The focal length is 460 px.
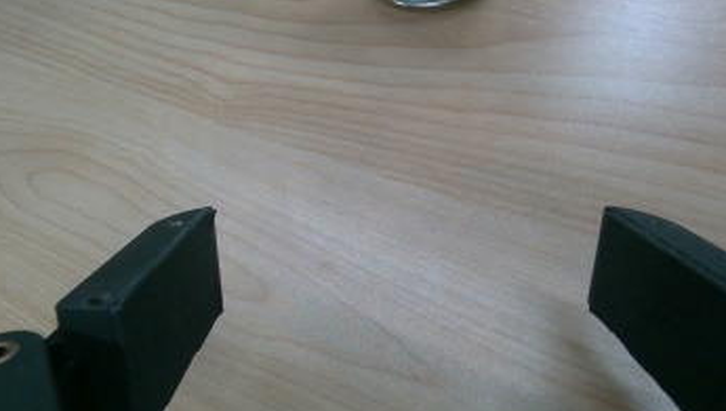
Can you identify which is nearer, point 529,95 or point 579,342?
point 579,342

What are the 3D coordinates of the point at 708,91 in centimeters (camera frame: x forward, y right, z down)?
(14.2, 10.9, -3.6)

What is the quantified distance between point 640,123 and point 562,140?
0.025m

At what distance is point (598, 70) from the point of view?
0.153 metres

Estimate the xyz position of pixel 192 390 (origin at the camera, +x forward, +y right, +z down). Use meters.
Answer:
(0.114, -0.042, 0.046)

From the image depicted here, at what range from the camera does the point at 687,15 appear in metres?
0.160

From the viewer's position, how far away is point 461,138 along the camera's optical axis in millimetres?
145

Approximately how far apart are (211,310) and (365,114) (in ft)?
0.291

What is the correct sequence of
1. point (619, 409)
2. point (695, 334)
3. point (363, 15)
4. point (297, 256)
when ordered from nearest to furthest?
point (695, 334) < point (619, 409) < point (297, 256) < point (363, 15)

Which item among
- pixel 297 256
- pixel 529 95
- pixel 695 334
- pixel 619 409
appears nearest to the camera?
pixel 695 334

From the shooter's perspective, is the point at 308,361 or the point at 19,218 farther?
the point at 19,218

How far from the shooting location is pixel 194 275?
0.271 feet

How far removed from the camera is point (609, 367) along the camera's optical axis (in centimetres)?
10.4

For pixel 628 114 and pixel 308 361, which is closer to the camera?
pixel 308 361

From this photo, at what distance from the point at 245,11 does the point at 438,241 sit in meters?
0.138

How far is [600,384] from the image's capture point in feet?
0.337

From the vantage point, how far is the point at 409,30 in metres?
0.176

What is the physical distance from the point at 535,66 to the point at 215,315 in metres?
0.131

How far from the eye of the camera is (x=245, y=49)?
7.22 inches

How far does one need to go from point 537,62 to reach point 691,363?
116mm

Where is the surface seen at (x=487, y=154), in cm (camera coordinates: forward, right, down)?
(14.0, 3.8, -1.6)

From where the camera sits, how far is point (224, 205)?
0.471 ft

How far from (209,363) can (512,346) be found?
76mm
